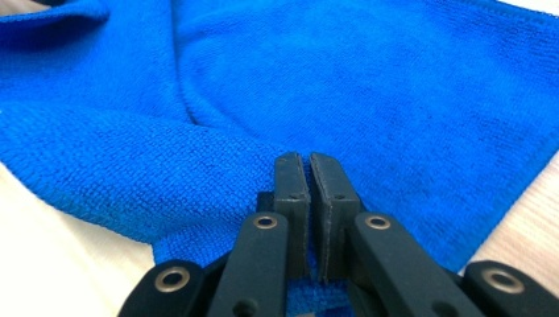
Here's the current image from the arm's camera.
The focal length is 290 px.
Along the viewing direction, how far away is the cloth at pixel (368,85)? Tell me briefly.
It's roughly 14.0cm from the lens.
Along the viewing direction, how far away is the spot at (426,57)? Tell me briefly.
It's roughly 14.8cm from the lens.
Along the viewing direction, how far away is the spot at (32,198)? Tell me briefly.
It's roughly 13.0cm from the lens.
